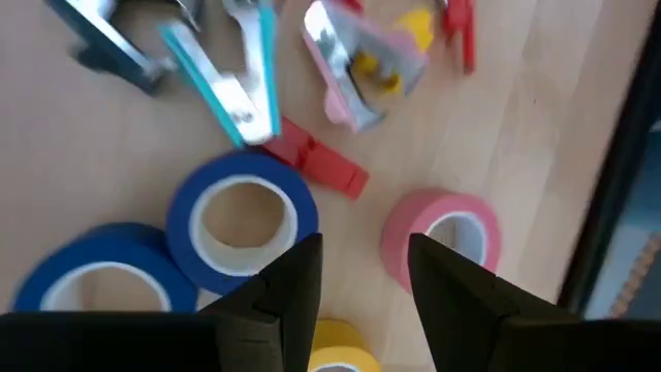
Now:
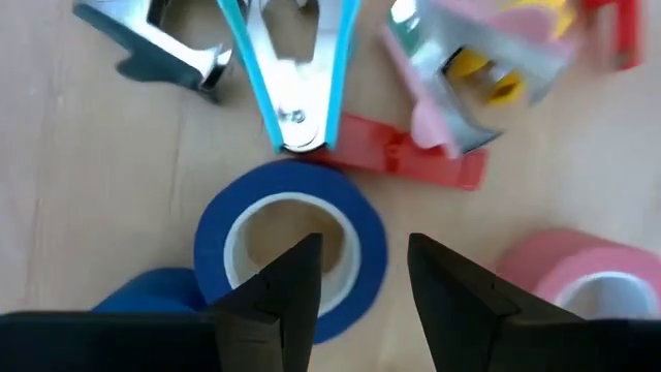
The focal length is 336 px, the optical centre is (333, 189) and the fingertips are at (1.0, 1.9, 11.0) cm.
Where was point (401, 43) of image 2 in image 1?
[319, 48]
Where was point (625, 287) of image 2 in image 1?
[468, 223]
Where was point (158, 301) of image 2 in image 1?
[125, 249]
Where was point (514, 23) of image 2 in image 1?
[395, 38]
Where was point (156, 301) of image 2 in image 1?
[123, 249]
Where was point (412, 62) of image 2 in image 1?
[327, 62]
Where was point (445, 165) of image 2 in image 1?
[350, 136]
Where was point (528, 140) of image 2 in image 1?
[406, 120]
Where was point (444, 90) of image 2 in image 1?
[349, 81]
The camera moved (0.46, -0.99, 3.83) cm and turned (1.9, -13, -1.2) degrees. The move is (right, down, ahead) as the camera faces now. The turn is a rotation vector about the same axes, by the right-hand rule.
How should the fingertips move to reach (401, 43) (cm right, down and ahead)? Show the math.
Match in image 1: (319, 48)
Lens distortion: small
Without the rotation = (319, 48) rotated by (-1.9, 13, 1.2) degrees = (399, 59)
Parallax in y = 59 - 43 = 16 px
Pixels from centre = 59 - 189 = -130 px
Depth = (focal length * move down - pixels from centre * move ahead) / parallax = (336 * (-0.99) - (-130) * 3.83) / 16 = (-332.64 - (-497.9)) / 16 = 165.26 / 16 = 10.3 cm
Right of the camera = (x - centre x) * depth / focal length = (401 - 333) * 10.3 / 336 = 2.1 cm
Down from the camera = (y - centre y) * depth / focal length = (43 - 189) * 10.3 / 336 = -4.5 cm
Offset = (right, down, depth) - fingertips = (2.1, -4.5, 10.3) - (1.0, 1.9, 11.0) = (1.1, -6.4, -0.7) cm
Between the fingers? no
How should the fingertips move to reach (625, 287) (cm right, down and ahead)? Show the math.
Match in image 1: (468, 223)
Lens distortion: small
Without the rotation = (468, 223) rotated by (-1.9, 13, 1.2) degrees = (567, 244)
Parallax in x = 567 - 625 = -58 px
Pixels from centre = 567 - 333 = 234 px
Depth = (focal length * move right - pixels from centre * move ahead) / parallax = (336 * 0.46 - 234 * 3.83) / (-58) = (154.56 - 896.22) / (-58) = -741.66 / (-58) = 12.8 cm
Right of the camera ~ 11.3 cm
Down from the camera ~ 3.8 cm
Offset = (right, down, depth) - fingertips = (11.3, 3.8, 12.8) - (1.0, 1.9, 11.0) = (10.3, 1.9, 1.8) cm
Between the fingers? no
